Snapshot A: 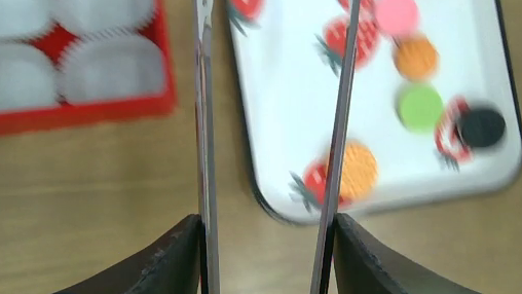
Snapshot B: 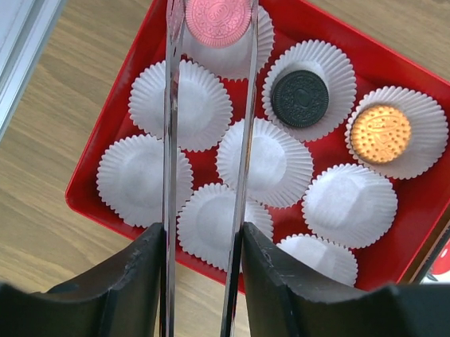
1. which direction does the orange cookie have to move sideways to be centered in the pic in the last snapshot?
Left.
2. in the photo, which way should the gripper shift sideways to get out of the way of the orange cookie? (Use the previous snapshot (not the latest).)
Left.
